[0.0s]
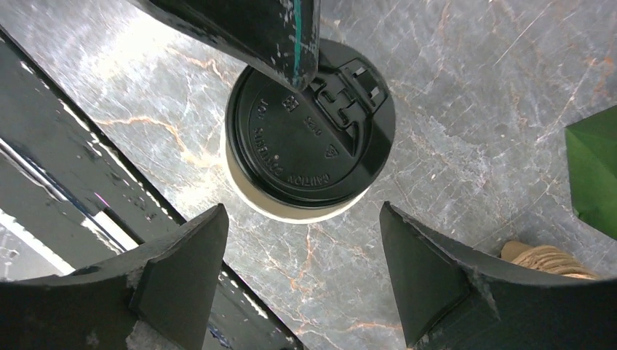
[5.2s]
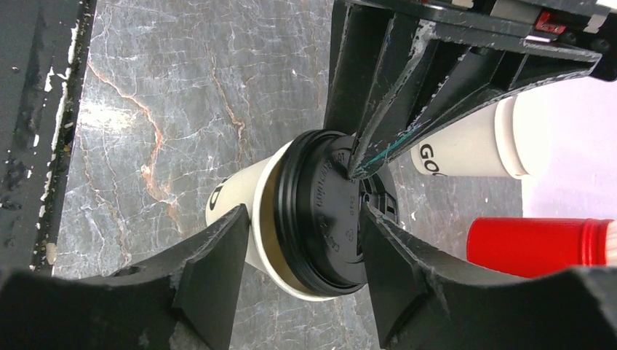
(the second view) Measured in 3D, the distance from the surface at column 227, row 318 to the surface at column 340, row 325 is 23.2 cm.
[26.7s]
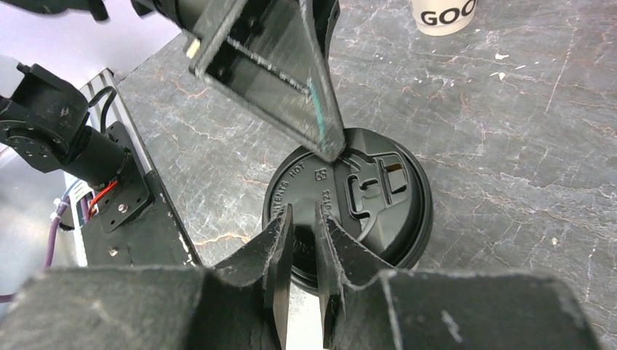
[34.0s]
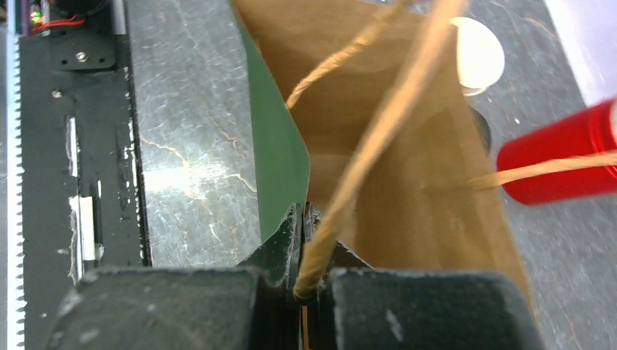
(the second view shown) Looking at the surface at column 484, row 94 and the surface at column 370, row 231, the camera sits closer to the surface at column 370, row 231.
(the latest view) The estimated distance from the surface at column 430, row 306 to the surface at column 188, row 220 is 37.3 cm.
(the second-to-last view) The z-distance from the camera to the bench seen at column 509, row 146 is 25.7 cm.
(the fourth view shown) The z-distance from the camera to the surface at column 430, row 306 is 3.2 cm.
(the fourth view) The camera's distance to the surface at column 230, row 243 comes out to 37.3 cm.
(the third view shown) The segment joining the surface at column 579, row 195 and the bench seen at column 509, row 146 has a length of 5.8 cm.
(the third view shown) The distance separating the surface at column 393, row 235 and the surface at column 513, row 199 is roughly 15.9 cm.
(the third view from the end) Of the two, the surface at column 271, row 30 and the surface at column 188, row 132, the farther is the surface at column 271, row 30.
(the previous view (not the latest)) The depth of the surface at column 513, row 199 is 23.6 cm.
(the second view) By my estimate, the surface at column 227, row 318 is 11.0 cm from the camera.
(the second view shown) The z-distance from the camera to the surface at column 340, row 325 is 31.1 cm.
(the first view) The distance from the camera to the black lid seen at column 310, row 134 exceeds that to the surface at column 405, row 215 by 3.1 cm.
